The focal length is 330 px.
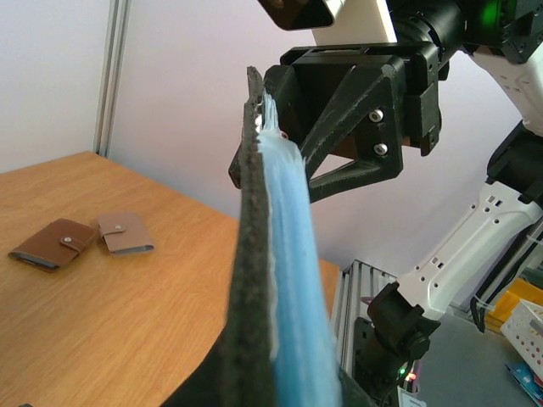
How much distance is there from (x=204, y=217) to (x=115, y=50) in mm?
445

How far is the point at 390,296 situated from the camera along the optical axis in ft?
1.564

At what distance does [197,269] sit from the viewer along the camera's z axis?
0.601 m

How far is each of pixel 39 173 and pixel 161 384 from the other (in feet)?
1.781

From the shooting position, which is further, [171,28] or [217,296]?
[171,28]

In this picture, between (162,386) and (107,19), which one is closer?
(162,386)

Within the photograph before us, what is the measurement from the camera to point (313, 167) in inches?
6.28

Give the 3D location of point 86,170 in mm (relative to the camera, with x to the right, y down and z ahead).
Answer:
(-426, -72, 770)

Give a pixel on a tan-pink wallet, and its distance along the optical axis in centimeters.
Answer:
(125, 234), 58.9 centimeters

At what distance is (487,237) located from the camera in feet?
1.351

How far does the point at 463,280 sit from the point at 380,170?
1.095ft

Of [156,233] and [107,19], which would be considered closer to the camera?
[156,233]

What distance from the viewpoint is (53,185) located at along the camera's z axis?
678 mm

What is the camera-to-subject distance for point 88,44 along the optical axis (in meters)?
0.721

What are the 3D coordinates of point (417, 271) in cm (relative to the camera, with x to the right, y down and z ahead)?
(20.6, 9.8, 45.7)

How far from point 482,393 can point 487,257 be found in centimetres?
29.6

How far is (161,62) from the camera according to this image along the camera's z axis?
0.768 metres

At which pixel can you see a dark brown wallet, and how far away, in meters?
[47, 244], 0.510 meters

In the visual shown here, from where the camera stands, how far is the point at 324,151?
6.24 inches
